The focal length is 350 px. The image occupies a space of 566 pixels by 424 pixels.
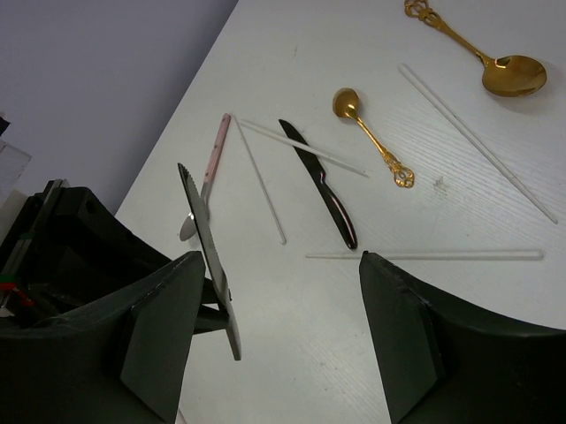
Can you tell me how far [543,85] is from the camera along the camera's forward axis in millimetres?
320

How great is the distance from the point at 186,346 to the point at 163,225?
50.0cm

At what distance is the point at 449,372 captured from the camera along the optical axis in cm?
6.8

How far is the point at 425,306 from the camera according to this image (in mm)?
84

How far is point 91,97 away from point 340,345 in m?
0.552

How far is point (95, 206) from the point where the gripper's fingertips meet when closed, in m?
0.112

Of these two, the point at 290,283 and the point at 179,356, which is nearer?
the point at 179,356

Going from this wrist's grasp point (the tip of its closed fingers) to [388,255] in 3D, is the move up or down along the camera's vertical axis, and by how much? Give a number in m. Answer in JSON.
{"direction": "down", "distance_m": 0.027}

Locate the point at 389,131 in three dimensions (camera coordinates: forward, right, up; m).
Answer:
(0.397, 0.125, 0.091)

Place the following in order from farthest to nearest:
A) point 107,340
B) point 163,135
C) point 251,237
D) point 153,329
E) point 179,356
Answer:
1. point 163,135
2. point 251,237
3. point 179,356
4. point 153,329
5. point 107,340

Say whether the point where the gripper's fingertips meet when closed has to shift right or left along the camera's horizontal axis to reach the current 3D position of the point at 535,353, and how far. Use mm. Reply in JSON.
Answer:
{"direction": "right", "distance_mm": 34}

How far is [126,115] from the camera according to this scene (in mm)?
636

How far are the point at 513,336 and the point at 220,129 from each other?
0.539 metres

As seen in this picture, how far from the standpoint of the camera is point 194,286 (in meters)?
0.135

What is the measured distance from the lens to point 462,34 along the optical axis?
1.222 feet

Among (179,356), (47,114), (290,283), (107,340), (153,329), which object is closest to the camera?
(107,340)

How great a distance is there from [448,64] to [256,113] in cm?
26.7

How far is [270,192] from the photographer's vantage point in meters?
0.478

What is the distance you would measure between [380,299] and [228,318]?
148 millimetres

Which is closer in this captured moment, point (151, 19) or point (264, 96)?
point (264, 96)

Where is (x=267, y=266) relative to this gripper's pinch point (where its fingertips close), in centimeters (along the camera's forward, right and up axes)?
(30.5, -1.6, -5.2)

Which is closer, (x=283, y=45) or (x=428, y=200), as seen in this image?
(x=428, y=200)

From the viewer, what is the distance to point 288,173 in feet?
1.530

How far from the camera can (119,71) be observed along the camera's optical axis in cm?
58.8

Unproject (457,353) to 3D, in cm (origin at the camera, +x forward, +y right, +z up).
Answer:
(6.5, 3.3, -2.7)

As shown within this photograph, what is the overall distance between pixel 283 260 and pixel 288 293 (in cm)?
4.2

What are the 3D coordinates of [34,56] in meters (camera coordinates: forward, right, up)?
(0.507, -0.362, 0.228)
